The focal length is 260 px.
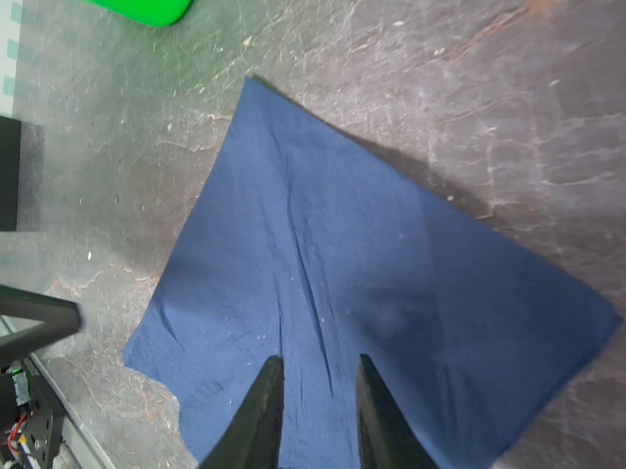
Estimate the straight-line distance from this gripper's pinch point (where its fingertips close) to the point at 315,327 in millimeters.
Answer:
38

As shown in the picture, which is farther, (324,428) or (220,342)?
(220,342)

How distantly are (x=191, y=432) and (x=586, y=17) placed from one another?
0.906 feet

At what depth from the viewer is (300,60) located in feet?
0.469

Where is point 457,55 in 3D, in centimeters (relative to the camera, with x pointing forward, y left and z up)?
(10.4, -5.9, 6.9)

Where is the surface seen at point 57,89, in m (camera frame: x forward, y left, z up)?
(0.331, 0.319, 0.171)

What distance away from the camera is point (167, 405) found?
7.95 inches

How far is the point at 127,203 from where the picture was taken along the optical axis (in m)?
0.237

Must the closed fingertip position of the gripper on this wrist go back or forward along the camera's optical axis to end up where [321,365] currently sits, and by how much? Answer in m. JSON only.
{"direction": "forward", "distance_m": 0.037}

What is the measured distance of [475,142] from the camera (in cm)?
10.1

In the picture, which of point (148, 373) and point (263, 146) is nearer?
point (263, 146)

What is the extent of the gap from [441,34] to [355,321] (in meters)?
0.123

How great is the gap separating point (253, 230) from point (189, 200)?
0.068 meters

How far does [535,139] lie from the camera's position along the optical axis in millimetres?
91

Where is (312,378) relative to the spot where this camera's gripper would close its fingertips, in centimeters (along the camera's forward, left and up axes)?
(4.0, 0.1, -2.1)

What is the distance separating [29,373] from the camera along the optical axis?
336mm

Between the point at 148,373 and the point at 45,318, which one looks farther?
the point at 148,373

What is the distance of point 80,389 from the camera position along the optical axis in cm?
27.9

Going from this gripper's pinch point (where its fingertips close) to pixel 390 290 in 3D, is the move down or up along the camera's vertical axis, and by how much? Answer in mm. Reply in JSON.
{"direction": "up", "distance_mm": 24}

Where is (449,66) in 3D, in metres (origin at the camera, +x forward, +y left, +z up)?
(0.105, -0.057, 0.066)

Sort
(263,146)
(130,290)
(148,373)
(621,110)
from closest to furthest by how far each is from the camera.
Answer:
(621,110) → (263,146) → (148,373) → (130,290)

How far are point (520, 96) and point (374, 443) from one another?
0.383ft

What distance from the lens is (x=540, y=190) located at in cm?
9.0

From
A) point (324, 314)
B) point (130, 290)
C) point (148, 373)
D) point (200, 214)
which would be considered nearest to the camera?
point (324, 314)

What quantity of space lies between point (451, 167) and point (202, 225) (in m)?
0.151

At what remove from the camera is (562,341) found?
0.287ft

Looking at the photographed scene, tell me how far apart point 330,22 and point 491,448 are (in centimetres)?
19.0
